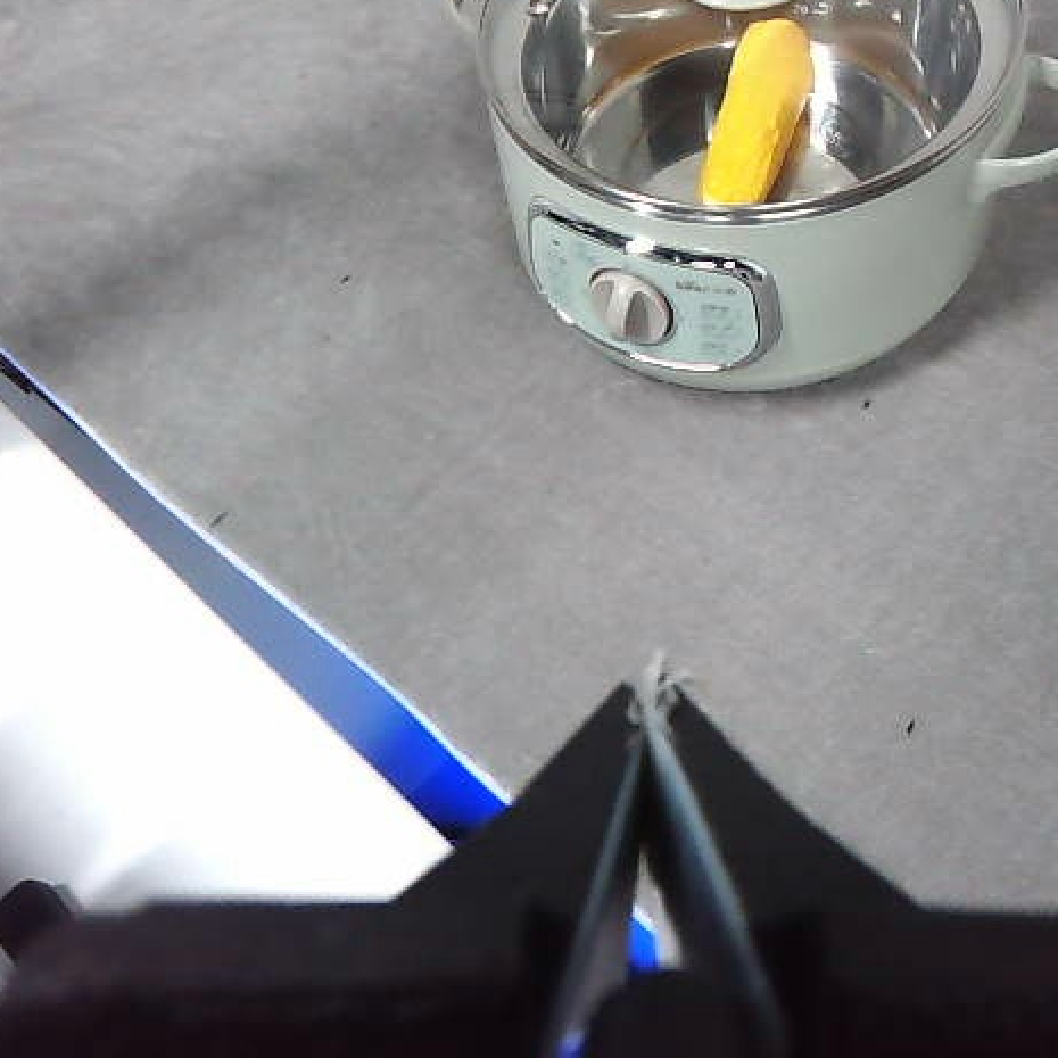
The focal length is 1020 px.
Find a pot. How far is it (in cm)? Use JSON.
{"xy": [767, 215], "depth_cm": 38.8}
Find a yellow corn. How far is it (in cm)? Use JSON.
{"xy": [758, 114], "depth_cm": 49.2}
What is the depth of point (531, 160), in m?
0.413
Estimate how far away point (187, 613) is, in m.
0.480
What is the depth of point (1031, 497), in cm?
47.7
